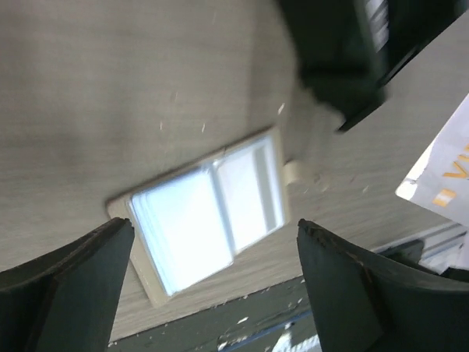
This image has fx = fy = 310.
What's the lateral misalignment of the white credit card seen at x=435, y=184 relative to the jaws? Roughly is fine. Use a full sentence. With respect to the gripper tips, the lateral displacement of the white credit card seen at x=435, y=184 is 139 millimetres to the right.
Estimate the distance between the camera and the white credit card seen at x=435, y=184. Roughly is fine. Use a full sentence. From the lens, the white credit card seen at x=435, y=184 is about 191 millimetres away.
